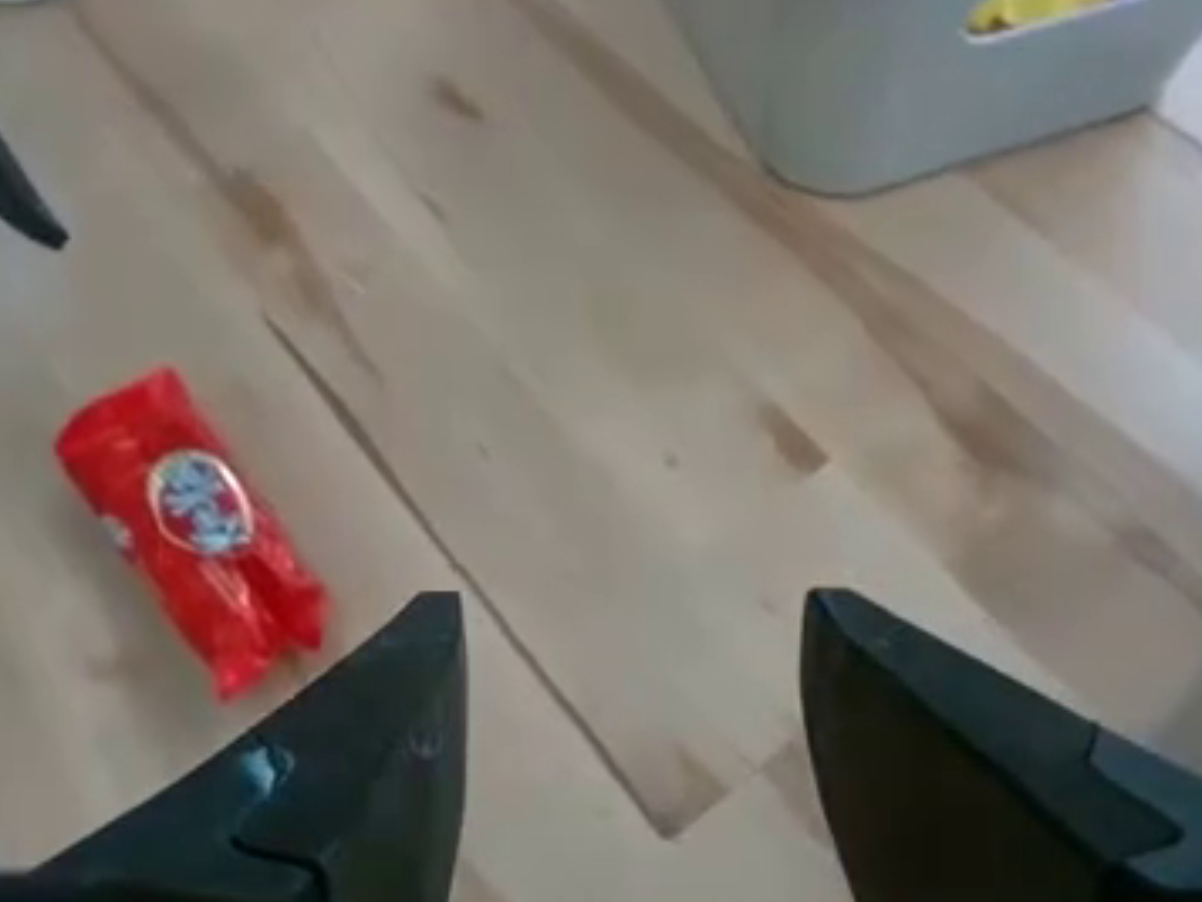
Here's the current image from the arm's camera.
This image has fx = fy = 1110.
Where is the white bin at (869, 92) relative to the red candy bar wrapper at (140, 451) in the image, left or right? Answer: Right
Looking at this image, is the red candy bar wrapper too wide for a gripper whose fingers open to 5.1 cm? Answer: No
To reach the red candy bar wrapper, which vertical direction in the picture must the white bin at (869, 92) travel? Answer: Down
